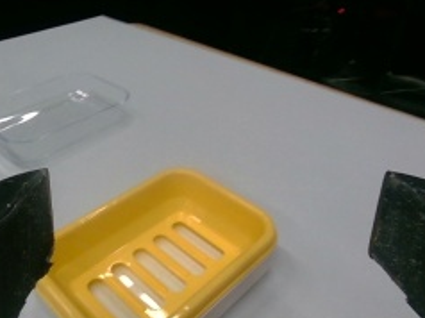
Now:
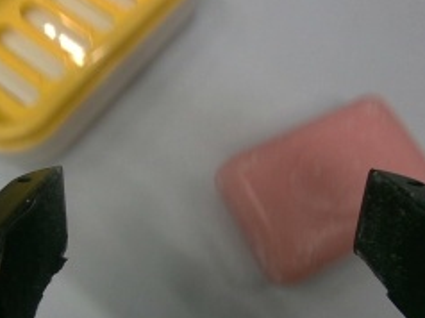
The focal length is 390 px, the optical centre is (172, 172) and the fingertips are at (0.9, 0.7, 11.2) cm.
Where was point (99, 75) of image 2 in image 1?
[197, 314]
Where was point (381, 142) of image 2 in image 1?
out of view
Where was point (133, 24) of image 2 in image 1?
[224, 273]
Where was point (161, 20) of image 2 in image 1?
[248, 274]
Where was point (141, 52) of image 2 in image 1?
[229, 297]
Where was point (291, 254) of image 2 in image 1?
out of view
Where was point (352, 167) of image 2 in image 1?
out of view
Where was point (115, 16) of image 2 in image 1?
[207, 267]
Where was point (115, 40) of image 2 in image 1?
[208, 285]
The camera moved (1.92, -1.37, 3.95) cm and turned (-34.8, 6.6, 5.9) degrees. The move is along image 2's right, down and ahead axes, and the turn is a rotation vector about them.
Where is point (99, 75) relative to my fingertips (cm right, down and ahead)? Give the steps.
Match in image 1: (197, 314)
Lens distortion: small
Without the rotation = (197, 314) rotated by (34.8, -6.6, -5.9) degrees = (152, 68)
Shift in x = 152 - 99 = 53 px
Pixels from centre = 152 - 172 = -20 px
Depth = (focal length * move right - pixels from centre * move ahead) / shift = (390 * 1.92 - (-20) * 3.95) / 53 = (748.8 - (-79)) / 53 = 827.8 / 53 = 15.6 cm
Right of the camera = (x - centre x) * depth / focal length = (99 - 172) * 15.6 / 390 = -2.9 cm
Down from the camera = (y - centre y) * depth / focal length = (75 - 172) * 15.6 / 390 = -3.9 cm
From the fingertips = (right, down, depth) - fingertips = (-2.9, -3.9, 15.6) - (0.9, 0.7, 11.2) = (-3.8, -4.6, 4.4) cm
If I closed now, would that point be between the fingertips? no
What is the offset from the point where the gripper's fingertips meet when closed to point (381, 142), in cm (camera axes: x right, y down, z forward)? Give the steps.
Match in image 1: out of view, so can't triangulate
Estimated depth ~ 15.3 cm
Right of the camera = (x - centre x) * depth / focal length = (381 - 172) * 15.3 / 390 = 8.2 cm
Down from the camera = (y - centre y) * depth / focal length = (142 - 172) * 15.3 / 390 = -1.2 cm
From the fingertips = (right, down, depth) - fingertips = (8.2, -1.2, 15.3) - (0.9, 0.7, 11.2) = (7.3, -1.9, 4.1) cm
If I closed now, would that point be between the fingertips? no
